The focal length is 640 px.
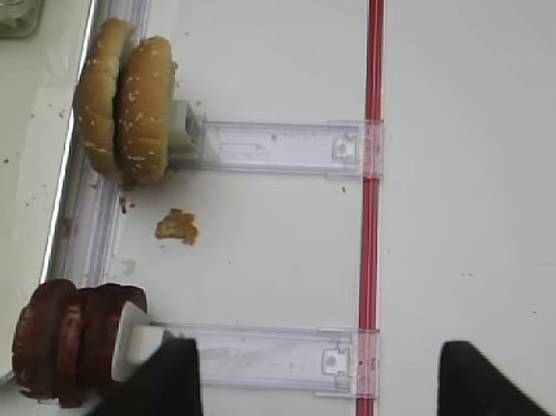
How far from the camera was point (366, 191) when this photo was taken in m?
0.396

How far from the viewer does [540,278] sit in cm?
37.0

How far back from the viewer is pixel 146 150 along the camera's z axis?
336 millimetres

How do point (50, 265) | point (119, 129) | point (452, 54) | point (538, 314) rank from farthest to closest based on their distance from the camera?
point (452, 54) > point (50, 265) > point (538, 314) > point (119, 129)

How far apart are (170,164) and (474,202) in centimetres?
19.3

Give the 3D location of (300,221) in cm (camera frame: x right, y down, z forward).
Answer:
(1.4, 0.8, 39.3)

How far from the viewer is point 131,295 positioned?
13.32 inches

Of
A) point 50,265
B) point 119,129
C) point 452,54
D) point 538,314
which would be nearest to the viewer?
point 119,129

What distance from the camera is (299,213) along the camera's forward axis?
395mm

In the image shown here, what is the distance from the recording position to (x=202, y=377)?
14.43 inches

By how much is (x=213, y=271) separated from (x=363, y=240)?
93 millimetres

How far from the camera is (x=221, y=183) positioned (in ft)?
1.330

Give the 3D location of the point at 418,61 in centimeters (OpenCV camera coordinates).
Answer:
(9.4, -9.8, 42.3)

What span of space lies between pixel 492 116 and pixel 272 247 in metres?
0.166

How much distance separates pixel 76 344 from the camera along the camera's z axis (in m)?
0.319

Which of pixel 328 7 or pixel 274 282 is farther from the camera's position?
pixel 328 7

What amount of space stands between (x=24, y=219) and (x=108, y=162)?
9.1 cm

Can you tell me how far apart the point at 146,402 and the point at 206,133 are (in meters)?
0.334

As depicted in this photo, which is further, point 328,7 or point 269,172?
point 328,7

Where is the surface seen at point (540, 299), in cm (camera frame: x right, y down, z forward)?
(15.4, 5.4, 36.6)

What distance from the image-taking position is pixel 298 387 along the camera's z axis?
36.0cm

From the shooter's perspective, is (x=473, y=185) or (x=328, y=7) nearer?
(x=473, y=185)
